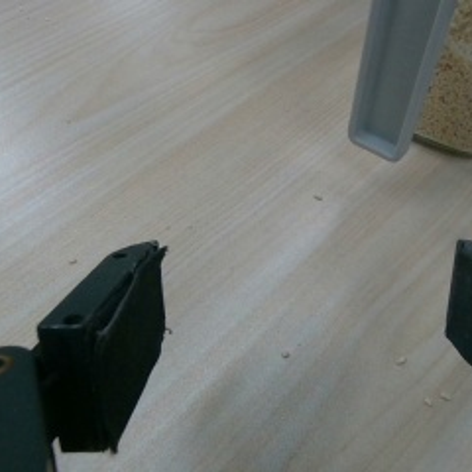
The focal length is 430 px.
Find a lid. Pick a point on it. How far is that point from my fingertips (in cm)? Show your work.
Where the fingertips would meet: at (312, 260), depth ~ 11.2 cm
Lid: at (408, 22), depth ~ 11.9 cm
Ahead = object depth - fingertip depth = 11.9 - 11.2 = 0.7 cm
Right of the fingertips ~ 2.8 cm
Down from the fingertips ~ -6.6 cm
Distance = sqrt(ahead**2 + right**2 + down**2) = sqrt(0.7**2 + 2.8**2 + (-6.6)**2) = 7.2 cm
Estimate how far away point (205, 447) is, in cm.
12.0
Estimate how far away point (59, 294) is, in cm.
14.9
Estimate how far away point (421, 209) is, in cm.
16.4
